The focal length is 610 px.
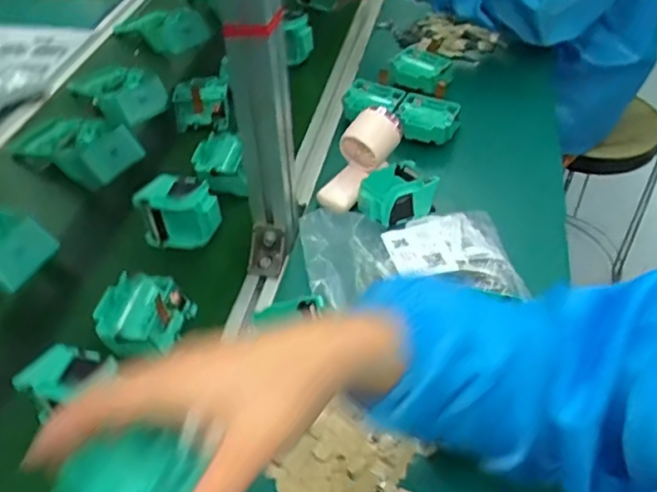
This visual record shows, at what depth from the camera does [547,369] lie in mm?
373

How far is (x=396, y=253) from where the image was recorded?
0.620 metres

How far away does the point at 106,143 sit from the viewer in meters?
0.781

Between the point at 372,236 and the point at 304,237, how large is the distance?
72 mm

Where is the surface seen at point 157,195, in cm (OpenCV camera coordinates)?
(-18.0, -5.3, 64.3)

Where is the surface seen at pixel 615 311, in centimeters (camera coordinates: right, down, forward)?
(17.5, 4.0, 37.3)

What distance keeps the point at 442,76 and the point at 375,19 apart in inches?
9.07

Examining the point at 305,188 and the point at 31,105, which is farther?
the point at 31,105

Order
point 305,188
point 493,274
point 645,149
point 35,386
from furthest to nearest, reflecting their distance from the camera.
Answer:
point 645,149, point 305,188, point 493,274, point 35,386

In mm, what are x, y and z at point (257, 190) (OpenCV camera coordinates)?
(-72, -56, 623)

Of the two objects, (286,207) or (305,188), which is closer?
(286,207)

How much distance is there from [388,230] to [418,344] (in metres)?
0.310

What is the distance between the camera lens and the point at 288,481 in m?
0.497

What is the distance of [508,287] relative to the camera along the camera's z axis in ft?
1.980

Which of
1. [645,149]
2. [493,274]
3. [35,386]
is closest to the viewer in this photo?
[35,386]

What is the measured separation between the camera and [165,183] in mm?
646

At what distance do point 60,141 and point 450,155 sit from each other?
50.8 cm

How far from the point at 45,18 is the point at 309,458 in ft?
3.174

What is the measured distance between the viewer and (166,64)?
980 millimetres

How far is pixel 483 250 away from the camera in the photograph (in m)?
0.619

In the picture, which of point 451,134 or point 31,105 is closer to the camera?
point 451,134

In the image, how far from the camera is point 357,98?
0.792 meters

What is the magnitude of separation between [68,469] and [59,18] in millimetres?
1010
